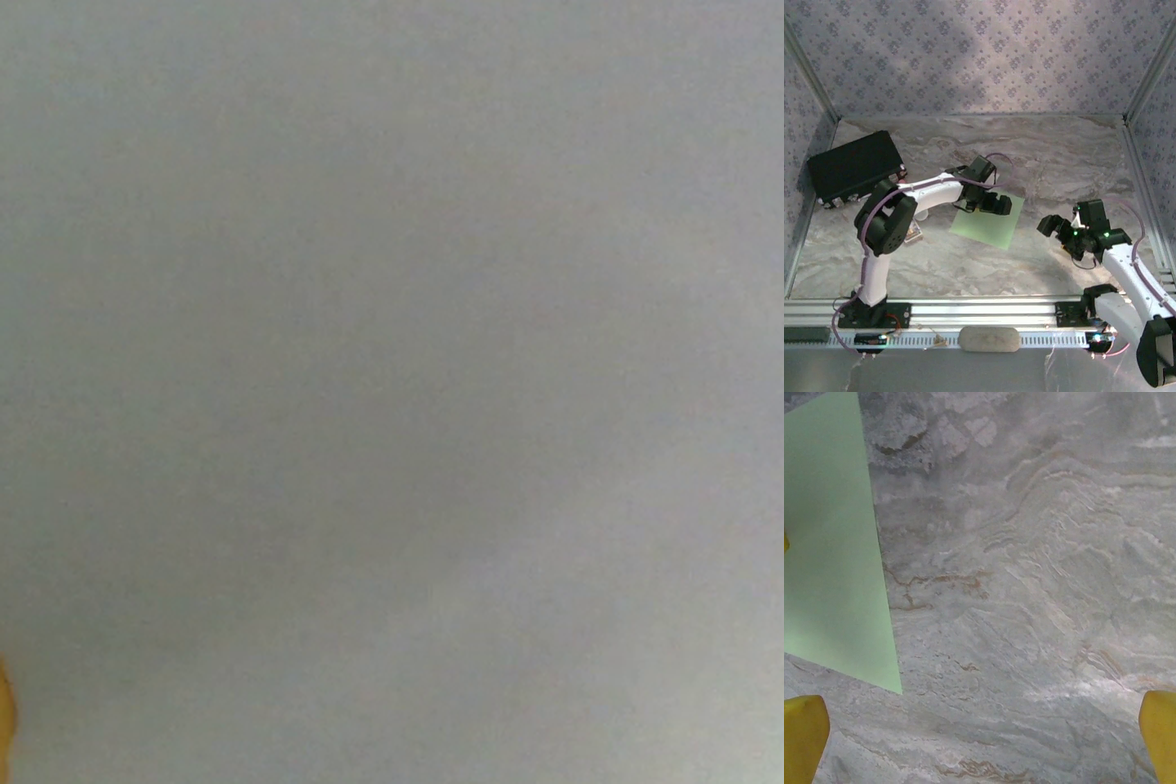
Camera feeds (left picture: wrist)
[request] Please report the left/right offset of the paper seen at (257,386) from the gripper. Report lengths in centimeters. Answer in JSON. Count right as positive.
[reply] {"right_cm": -1.8}
[request] From the hand camera, give the paper seen at (257,386)'s vertical offset from the gripper centerline. Report lengths in centimeters. Answer in JSON. Use signs: + is up.
[reply] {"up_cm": 2.6}
[request] how far away is the paper seen at (257,386) from the camera in this shot
Report lengths in centimeters. Answer in JSON.
[reply] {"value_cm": 10.1}
